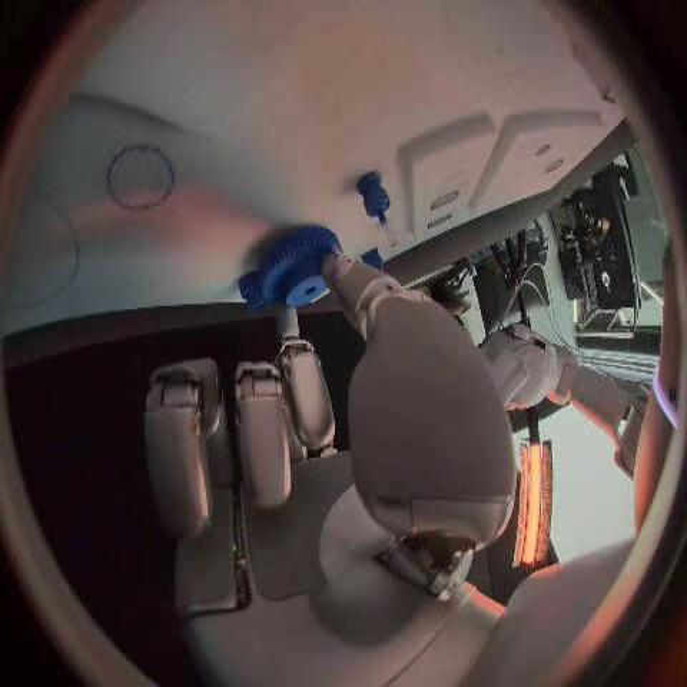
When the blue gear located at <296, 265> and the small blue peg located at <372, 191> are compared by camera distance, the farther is the blue gear.
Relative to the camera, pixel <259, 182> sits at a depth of 6 cm.
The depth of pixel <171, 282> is 9 cm.
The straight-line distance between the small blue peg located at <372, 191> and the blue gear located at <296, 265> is 6 cm.
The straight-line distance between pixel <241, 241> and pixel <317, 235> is 5 cm.
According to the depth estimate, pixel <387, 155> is 7 cm from the camera.
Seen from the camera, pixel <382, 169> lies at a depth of 8 cm.
